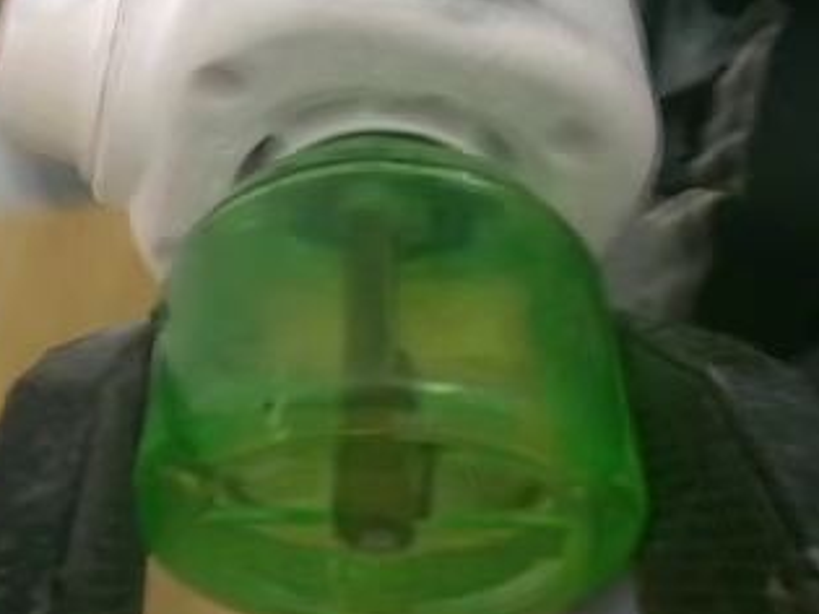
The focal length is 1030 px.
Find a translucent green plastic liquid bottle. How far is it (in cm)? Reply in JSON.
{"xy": [386, 446], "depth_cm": 7.5}
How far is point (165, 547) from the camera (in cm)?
8.6
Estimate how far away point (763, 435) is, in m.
0.070
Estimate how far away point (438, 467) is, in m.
0.077
